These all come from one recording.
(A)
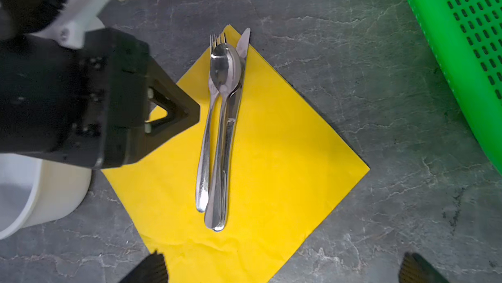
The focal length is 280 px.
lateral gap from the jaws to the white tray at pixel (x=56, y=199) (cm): left by 21.1
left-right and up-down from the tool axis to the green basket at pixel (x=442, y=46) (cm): right by 8.9, up by 5.0
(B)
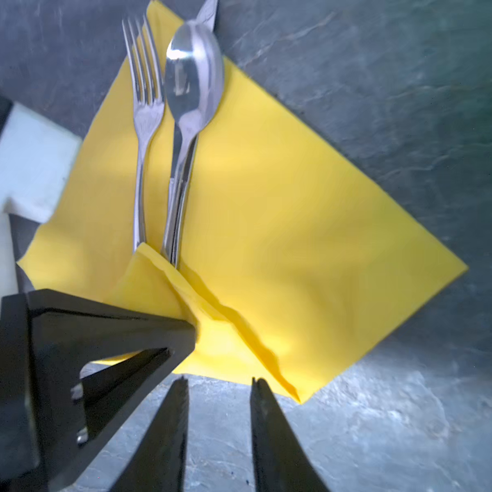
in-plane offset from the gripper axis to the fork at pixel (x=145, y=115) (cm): left by 4.1, up by 7.4
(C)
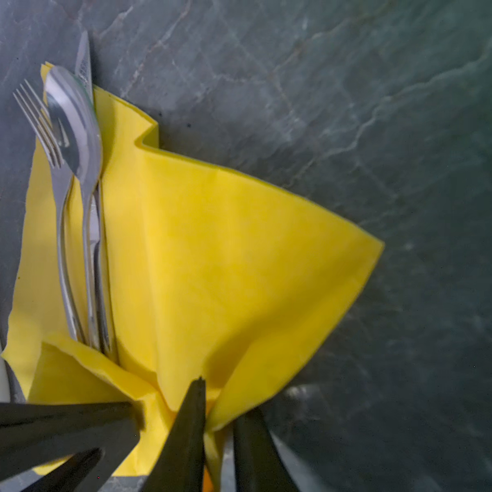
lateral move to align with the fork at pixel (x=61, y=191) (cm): left by 8.2
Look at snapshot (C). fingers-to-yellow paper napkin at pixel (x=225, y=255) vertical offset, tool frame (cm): up by 4.2
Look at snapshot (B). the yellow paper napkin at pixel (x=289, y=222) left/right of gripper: right
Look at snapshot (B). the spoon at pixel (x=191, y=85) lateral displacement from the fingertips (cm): left by 1.1
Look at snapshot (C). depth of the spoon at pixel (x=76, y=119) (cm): 11.4
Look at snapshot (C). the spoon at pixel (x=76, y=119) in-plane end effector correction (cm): left by 5.7, up by 7.6
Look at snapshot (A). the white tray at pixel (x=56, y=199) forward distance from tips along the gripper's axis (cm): 13.8
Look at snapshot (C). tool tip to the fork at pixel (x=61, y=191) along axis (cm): 8.2
